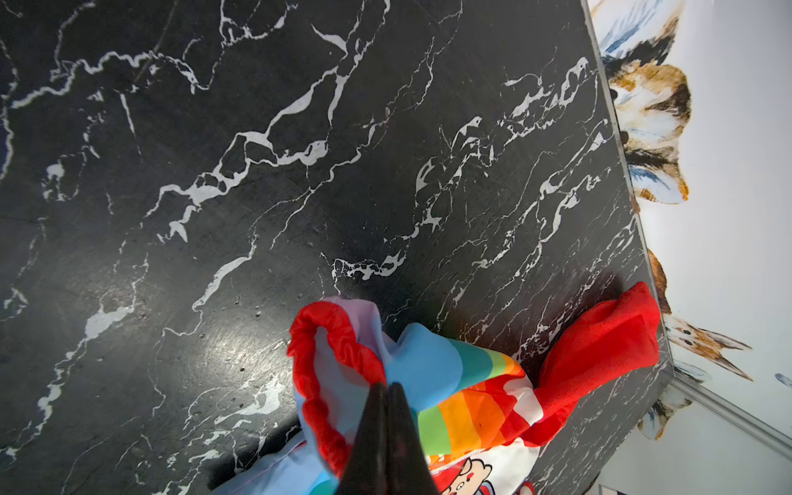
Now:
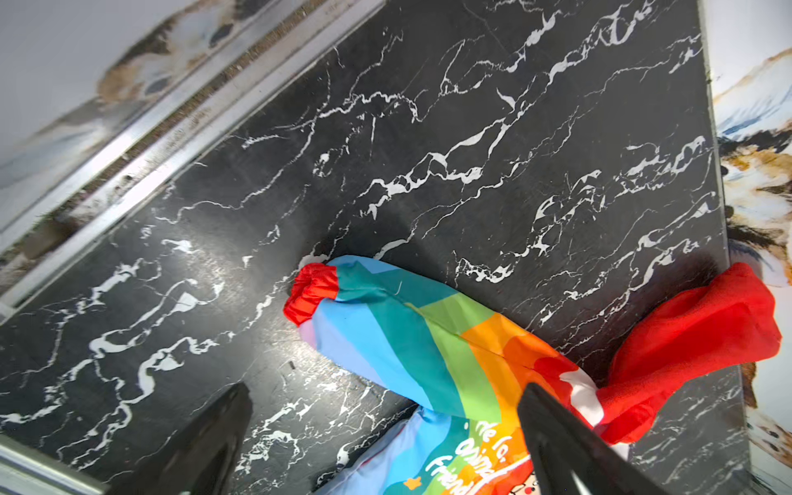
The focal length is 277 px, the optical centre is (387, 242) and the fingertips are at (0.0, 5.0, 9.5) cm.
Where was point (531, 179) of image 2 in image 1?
[398, 143]
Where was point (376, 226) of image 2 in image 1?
[193, 250]
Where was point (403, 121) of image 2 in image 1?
[176, 94]
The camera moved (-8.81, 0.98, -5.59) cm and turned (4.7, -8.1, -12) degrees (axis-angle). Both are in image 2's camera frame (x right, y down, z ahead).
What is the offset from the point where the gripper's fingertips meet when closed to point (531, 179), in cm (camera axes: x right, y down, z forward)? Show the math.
Match in image 1: (398, 143)
Lens distortion: small
Corrected for the turn = (398, 143) rotated by (-4.7, 8.1, 12) degrees = (455, 175)
Parallax in x = 455 - 531 = -76 px
Pixels from centre = 455 - 387 = 68 px
Depth = (focal length * move right - pixels from centre * move ahead) / parallax = (277 * (-8.81) - 68 * (-5.59)) / (-76) = (-2440.37 - (-380.12)) / (-76) = -2060.25 / (-76) = 27.1 cm
Right of the camera ≈ 14.1 cm
Down from the camera ≈ -5.8 cm
From the fingertips = (right, down, depth) - fingertips = (14.1, -5.8, 27.1) - (0.0, 5.0, 9.5) = (14.1, -10.8, 17.6) cm
Between the fingers? no
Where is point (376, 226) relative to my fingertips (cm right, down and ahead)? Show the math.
Match in image 1: (193, 250)
Lens distortion: small
Corrected for the turn = (193, 250) rotated by (-4.7, 8.1, 12) degrees = (246, 238)
Parallax in x = 246 - 376 = -130 px
Pixels from centre = 246 - 387 = -141 px
Depth = (focal length * move right - pixels from centre * move ahead) / parallax = (277 * (-8.81) - (-141) * (-5.59)) / (-130) = (-2440.37 - 788.19) / (-130) = -3228.56 / (-130) = 24.8 cm
Right of the camera = (x - centre x) * depth / focal length = (376 - 387) * 24.8 / 277 = -1.0 cm
Down from the camera = (y - centre y) * depth / focal length = (226 - 242) * 24.8 / 277 = -1.4 cm
From the fingertips = (right, down, depth) - fingertips = (-1.0, -1.4, 24.8) - (0.0, 5.0, 9.5) = (-1.0, -6.4, 15.3) cm
Between the fingers? no
